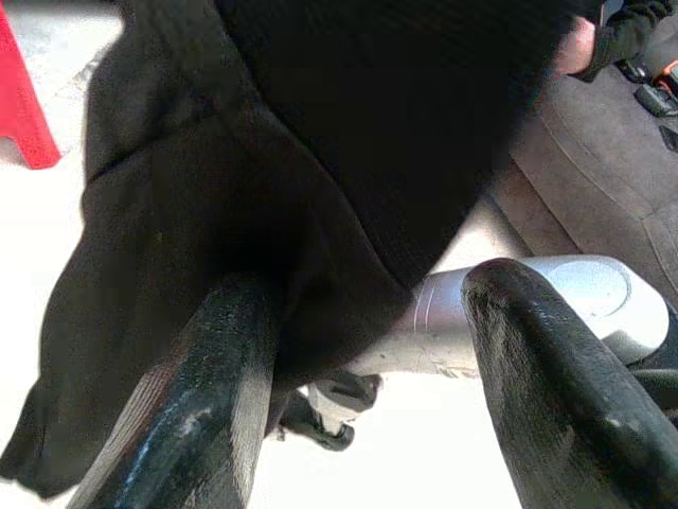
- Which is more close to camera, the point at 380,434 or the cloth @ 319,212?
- the cloth @ 319,212
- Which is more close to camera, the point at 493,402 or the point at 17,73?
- the point at 493,402
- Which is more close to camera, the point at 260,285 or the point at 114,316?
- the point at 260,285
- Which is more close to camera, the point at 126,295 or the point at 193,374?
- the point at 193,374
